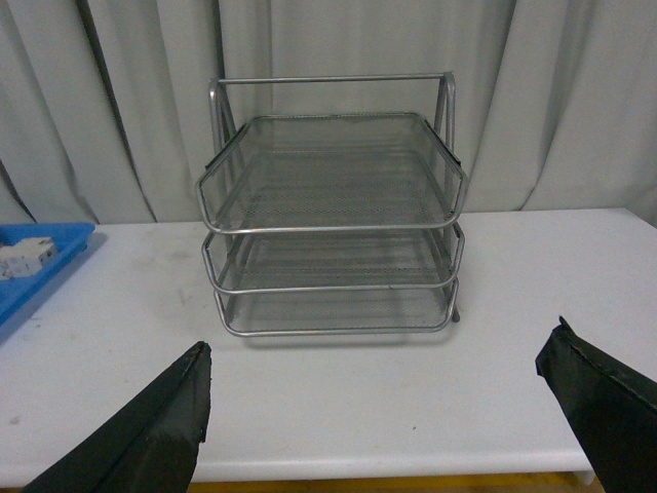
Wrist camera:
The point at (x=573, y=83) is at a depth of 60.2 centimetres.
The 3D distance between the point at (x=632, y=117) and the point at (x=402, y=329) comes to 51.3 centimetres.
Along the camera's viewing axis, the point at (x=179, y=265) is 63.3 centimetres out.
The distance separating the point at (x=479, y=353) and the point at (x=179, y=265) is roughly 44.9 centimetres.
